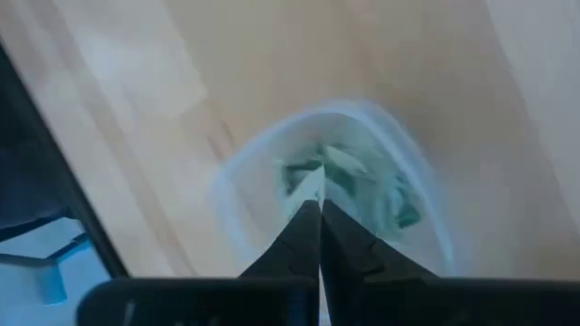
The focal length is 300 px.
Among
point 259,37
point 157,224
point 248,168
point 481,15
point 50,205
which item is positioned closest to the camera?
point 481,15

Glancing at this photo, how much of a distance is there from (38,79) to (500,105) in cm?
33.6

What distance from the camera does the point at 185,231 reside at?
0.753 feet

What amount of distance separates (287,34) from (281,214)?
3.99 inches

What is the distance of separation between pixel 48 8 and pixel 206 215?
197 mm

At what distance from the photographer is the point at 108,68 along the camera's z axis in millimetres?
214

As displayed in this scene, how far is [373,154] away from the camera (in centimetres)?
14.6

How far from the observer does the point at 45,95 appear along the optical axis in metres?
0.259

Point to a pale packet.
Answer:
(311, 182)

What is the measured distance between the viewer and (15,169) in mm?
286

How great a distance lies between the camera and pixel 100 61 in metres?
0.216

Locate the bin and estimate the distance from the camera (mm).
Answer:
(362, 194), 152 mm

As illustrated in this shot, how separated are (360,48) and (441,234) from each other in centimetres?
9.6

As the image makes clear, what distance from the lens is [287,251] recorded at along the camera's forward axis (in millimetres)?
64

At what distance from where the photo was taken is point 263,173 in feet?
0.594

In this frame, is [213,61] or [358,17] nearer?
[358,17]

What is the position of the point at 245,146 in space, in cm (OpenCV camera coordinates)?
(-2.7, -1.0, 18.1)

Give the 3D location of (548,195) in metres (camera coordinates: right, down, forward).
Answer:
(0.104, 0.013, 0.122)
